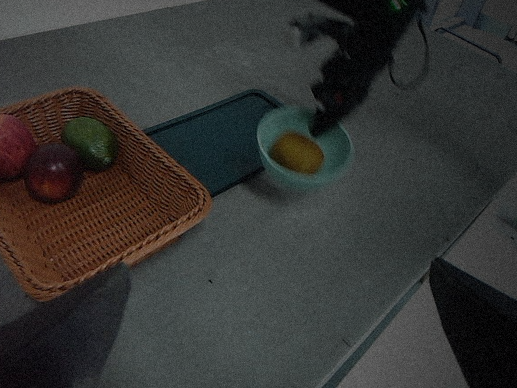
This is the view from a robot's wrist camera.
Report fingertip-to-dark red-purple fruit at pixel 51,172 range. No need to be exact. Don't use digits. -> Sixteen inches
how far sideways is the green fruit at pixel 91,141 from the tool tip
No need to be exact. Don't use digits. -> Left nine inches
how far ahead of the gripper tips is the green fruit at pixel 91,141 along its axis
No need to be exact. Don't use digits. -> Fifteen inches
